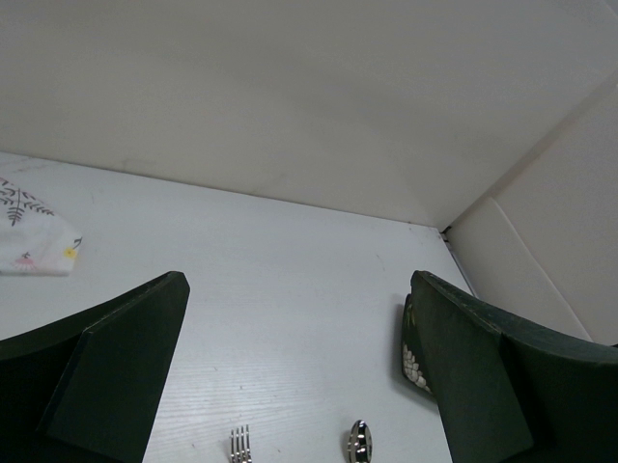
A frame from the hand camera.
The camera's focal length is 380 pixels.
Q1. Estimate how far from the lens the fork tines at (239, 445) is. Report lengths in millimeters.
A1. Around 448 millimeters.

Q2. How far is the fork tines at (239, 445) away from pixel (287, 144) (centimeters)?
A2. Around 45.9 centimeters.

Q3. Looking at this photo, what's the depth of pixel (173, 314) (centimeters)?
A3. Around 13.7 centimeters.

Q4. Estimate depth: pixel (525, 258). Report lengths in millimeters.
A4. Around 862 millimeters.

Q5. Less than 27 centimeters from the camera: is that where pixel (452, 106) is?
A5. No.

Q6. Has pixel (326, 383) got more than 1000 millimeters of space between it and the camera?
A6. No.

